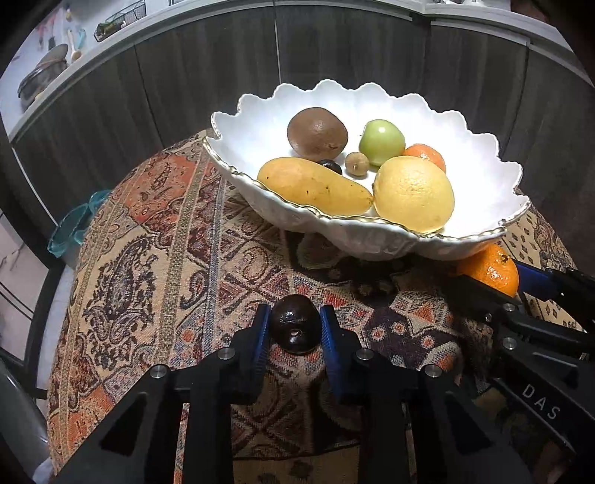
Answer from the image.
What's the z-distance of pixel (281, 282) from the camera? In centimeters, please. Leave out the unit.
14.2

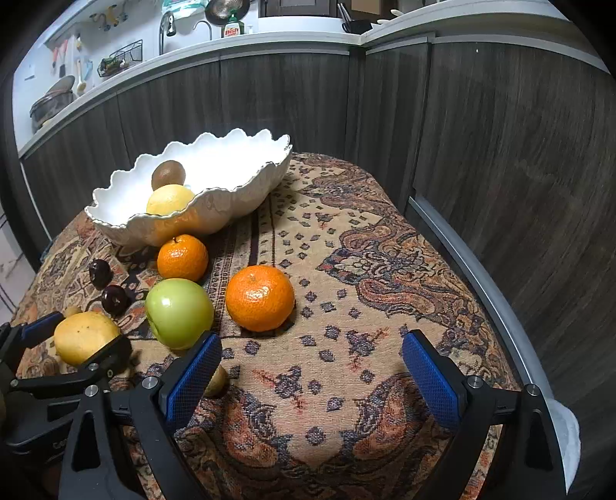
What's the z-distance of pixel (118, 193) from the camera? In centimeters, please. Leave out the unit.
25.2

